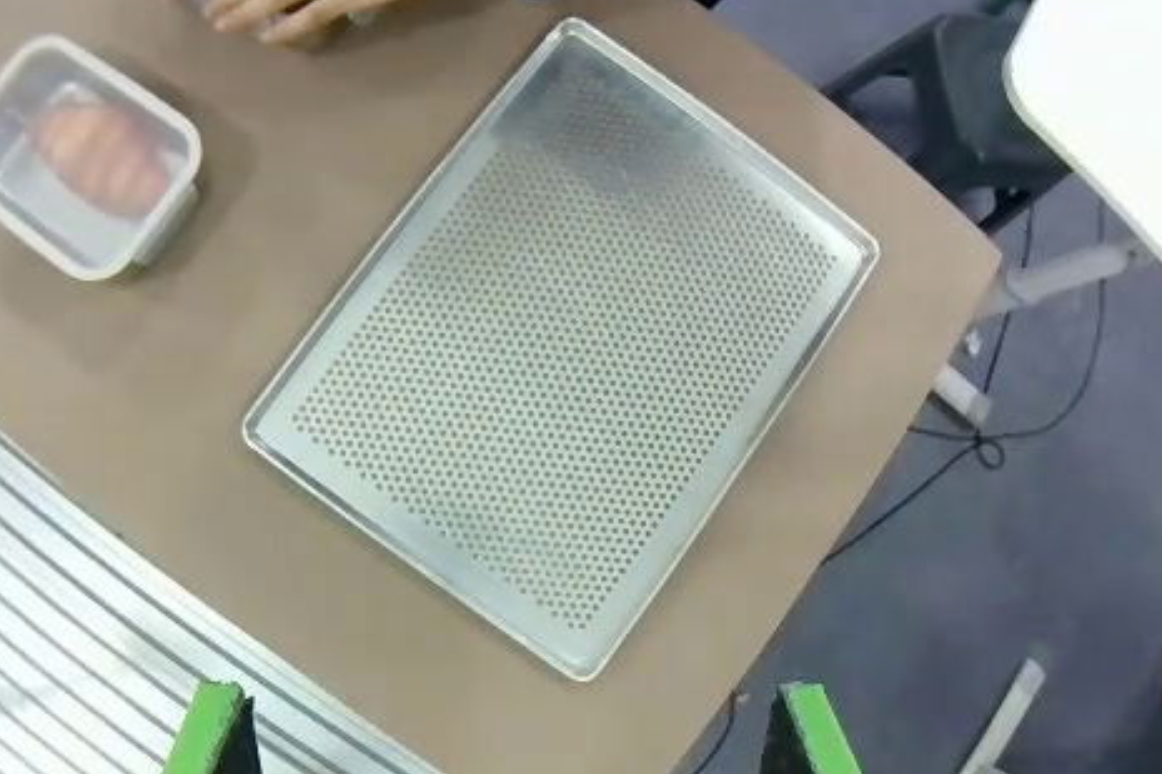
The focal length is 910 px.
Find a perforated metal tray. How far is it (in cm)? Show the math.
Pixel: (562, 334)
Endpoints: (396, 218), (739, 470)
Size in pixels = sqrt((739 - 396)^2 + (470 - 218)^2) = 426 px
Physical size: about 30.9 cm
Depth = focal length * physical size / size in pixels = 910 * 30.9 / 426 = 66.0 cm
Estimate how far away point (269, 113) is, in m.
0.64
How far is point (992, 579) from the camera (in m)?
1.60
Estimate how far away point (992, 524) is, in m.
1.61
